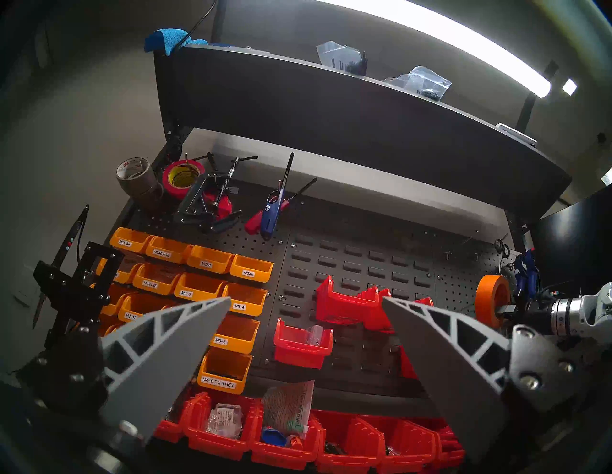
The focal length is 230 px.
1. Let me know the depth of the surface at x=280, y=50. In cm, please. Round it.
103 centimetres
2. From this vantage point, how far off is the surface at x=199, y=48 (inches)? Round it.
21 inches
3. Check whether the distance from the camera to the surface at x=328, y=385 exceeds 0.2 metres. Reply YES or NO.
YES
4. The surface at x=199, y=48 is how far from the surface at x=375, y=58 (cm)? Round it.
86 centimetres
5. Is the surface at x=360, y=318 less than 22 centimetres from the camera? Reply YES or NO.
NO
